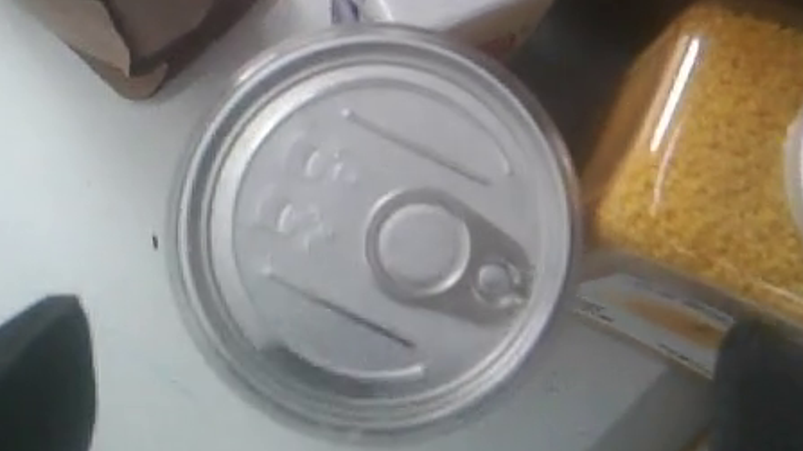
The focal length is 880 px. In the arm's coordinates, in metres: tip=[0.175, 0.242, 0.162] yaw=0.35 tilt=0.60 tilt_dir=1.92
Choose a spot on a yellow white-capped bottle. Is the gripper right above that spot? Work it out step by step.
Yellow white-capped bottle: at (705, 157)
Spot straight below the gripper: (406, 387)
Gap right in the image ≈ 0.051 m
Gap up in the image ≈ 0.040 m
Image right, in the arm's axes = (cos(yaw), sin(yaw)) = (cos(0.35), sin(0.35)) = (0.939, 0.343)
Image up, in the arm's axes = (-sin(yaw), cos(yaw)) = (-0.343, 0.939)
Move = gap right * image right + gap up * image up = 0.051 * (0.939, 0.343) + 0.040 * (-0.343, 0.939) = (0.034, 0.055) m
New position = tip + move = (0.175, 0.242) + (0.034, 0.055) = (0.209, 0.297) m
Length of the move = sqrt(0.034^2 + 0.055^2) = 0.065 m
Lined up (within 0.02 m)? 0.065 >= 0.02, so no
